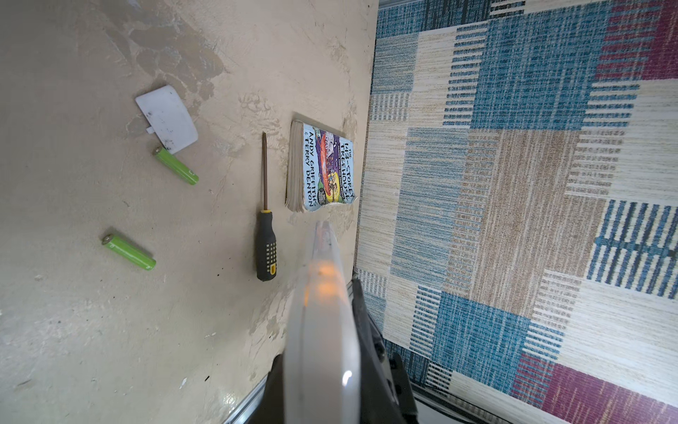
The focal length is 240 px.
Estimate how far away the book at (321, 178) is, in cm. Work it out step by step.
True size ≈ 12.6 cm
Endpoints: (320, 207), (324, 130)
Size in the image = √((324 - 320)² + (207 - 130)²) = 77 px
Depth = focal length × true size / size in the image = 240 × 12.6 / 77 = 39.3 cm
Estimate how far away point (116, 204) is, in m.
0.192
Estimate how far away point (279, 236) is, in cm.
38.1
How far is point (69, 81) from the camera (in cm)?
15.9
